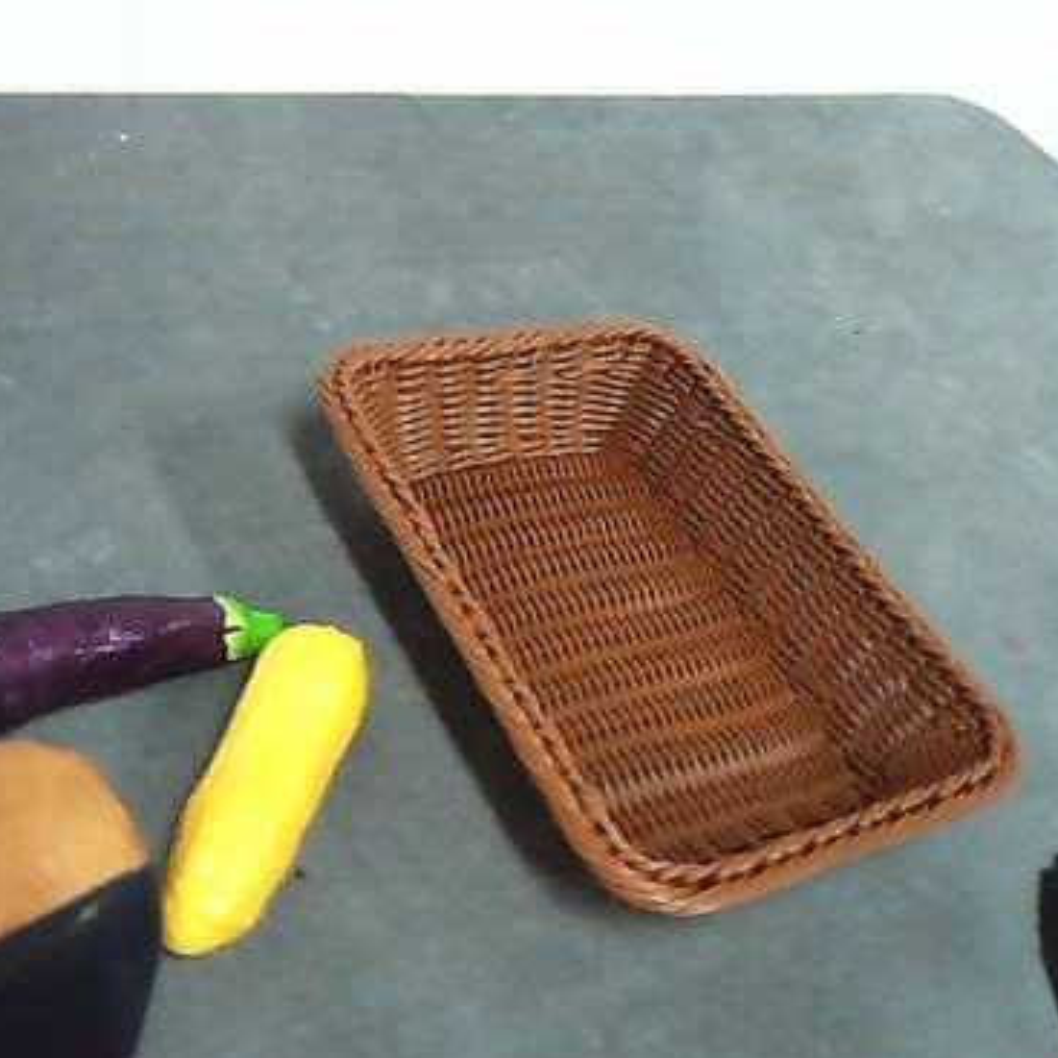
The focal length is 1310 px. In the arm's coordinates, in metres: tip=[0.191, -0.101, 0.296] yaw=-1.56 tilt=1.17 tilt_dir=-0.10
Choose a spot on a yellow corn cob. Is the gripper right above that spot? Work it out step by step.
Yellow corn cob: at (260, 782)
Going straight down, the gripper lands: below the image
Gap right in the image ≈ -0.053 m
Gap up in the image ≈ 0.198 m
Image right, in the arm's axes = (cos(yaw), sin(yaw)) = (cos(-1.56), sin(-1.56)) = (0.011, -1.000)
Image up, in the arm's axes = (-sin(yaw), cos(yaw)) = (1.000, 0.011)
Move = gap right × image right + gap up × image up = -0.053 × (0.011, -1.000) + 0.198 × (1.000, 0.011) = (0.197, 0.055) m
Goal = tip + move = (0.191, -0.101) + (0.197, 0.055) = (0.388, -0.046) m
Distance to move = √(0.197² + 0.055²) = 0.205 m
Lined up (within 0.02 m)? 0.205 ≥ 0.02, so no
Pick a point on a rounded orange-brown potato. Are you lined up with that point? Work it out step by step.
Rounded orange-brown potato: at (30, 837)
Going straight down, the gripper lands: below the image
Gap right in the image ≈ -0.109 m
Gap up in the image ≈ 0.150 m
Image right, in the arm's axes = (cos(yaw), sin(yaw)) = (cos(-1.56), sin(-1.56)) = (0.011, -1.000)
Image up, in the arm's axes = (-sin(yaw), cos(yaw)) = (1.000, 0.011)
Move = gap right × image right + gap up × image up = -0.109 × (0.011, -1.000) + 0.150 × (1.000, 0.011) = (0.149, 0.111) m
Goal = tip + move = (0.191, -0.101) + (0.149, 0.111) = (0.340, 0.010) m
Distance to move = √(0.149² + 0.111²) = 0.186 m
Lined up (within 0.02 m)? 0.186 ≥ 0.02, so no
